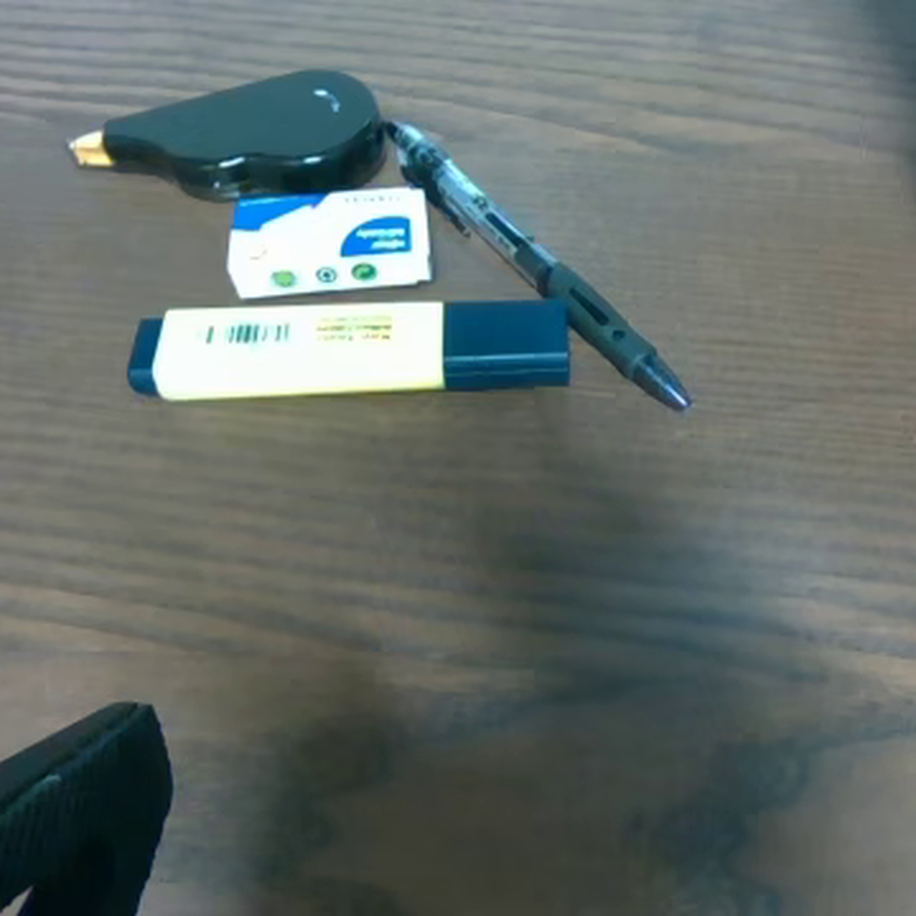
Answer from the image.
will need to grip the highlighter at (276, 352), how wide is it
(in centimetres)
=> around 2.5 cm
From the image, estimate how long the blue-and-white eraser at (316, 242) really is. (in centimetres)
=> around 5.5 cm
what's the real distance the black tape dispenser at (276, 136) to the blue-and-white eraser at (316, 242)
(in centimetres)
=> around 4.7 cm
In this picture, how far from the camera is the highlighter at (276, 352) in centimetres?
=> around 21.5 cm
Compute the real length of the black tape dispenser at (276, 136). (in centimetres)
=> around 9.9 cm
